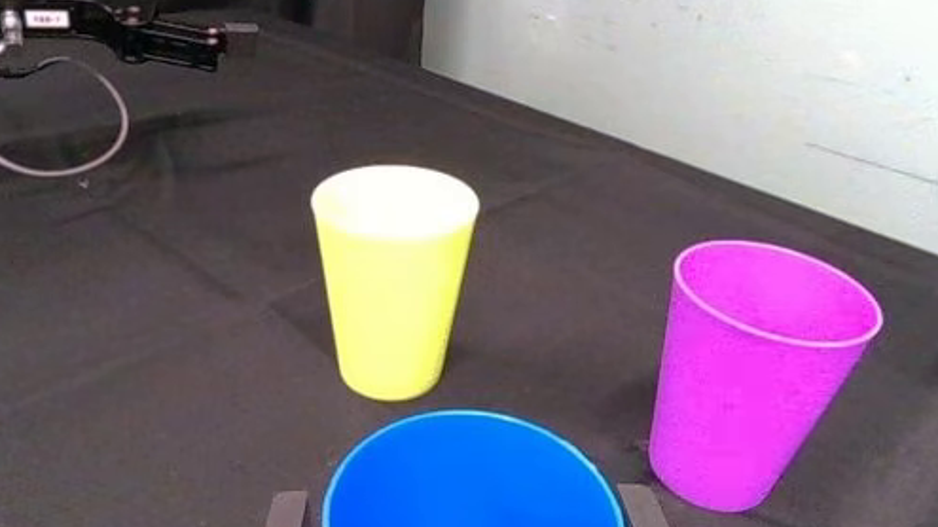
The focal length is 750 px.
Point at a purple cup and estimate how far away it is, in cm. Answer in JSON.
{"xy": [741, 378], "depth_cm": 22.7}
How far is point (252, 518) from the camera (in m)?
0.25
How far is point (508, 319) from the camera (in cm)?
36.4
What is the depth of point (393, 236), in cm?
25.8
